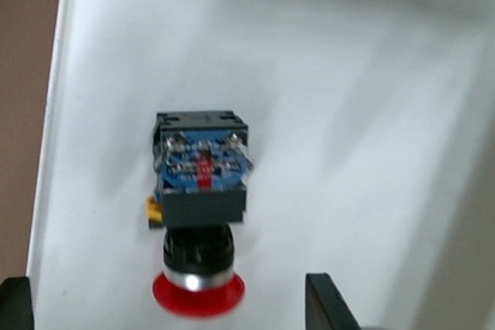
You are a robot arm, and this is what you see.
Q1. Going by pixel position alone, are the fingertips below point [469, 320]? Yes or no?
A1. No.

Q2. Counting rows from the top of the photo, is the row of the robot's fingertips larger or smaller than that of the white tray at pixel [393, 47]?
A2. The row number is larger for the robot's fingertips.

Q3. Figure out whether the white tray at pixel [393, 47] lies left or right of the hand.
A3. Right, that's it.

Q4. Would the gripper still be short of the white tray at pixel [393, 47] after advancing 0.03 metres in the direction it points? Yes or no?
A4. Yes.

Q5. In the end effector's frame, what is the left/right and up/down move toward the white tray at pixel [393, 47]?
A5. Shift 0.101 metres to the right and 0.084 metres up.

